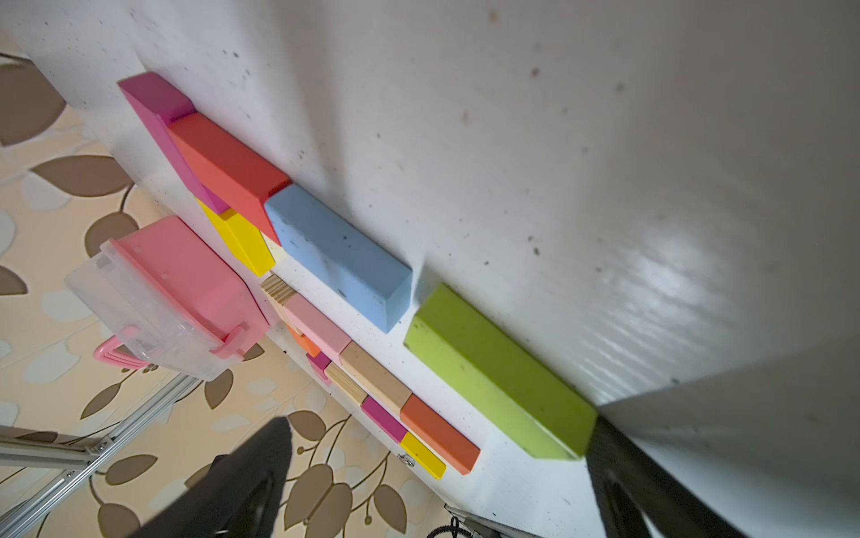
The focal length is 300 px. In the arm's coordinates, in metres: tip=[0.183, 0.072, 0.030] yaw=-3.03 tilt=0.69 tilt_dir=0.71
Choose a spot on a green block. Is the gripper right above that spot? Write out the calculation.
Green block: at (497, 372)
Where the gripper would land: (461, 396)
Error right in the picture: about 0.008 m
Error up in the picture: about 0.021 m
Picture right, in the arm's axes = (cos(yaw), sin(yaw)) = (cos(-3.03), sin(-3.03)) = (-0.994, -0.111)
Picture up, in the arm's axes = (-sin(yaw), cos(yaw)) = (0.111, -0.994)
Move = error right * picture right + error up * picture up = 0.008 * (-0.994, -0.111) + 0.021 * (0.111, -0.994) = (-0.006, -0.022) m
Goal = tip + move = (0.183, 0.072) + (-0.006, -0.022) = (0.177, 0.050) m
Distance to move = sqrt((-0.006)^2 + (-0.022)^2) = 0.023 m
Lined up (within 0.02 m)? 0.023 >= 0.02, so no
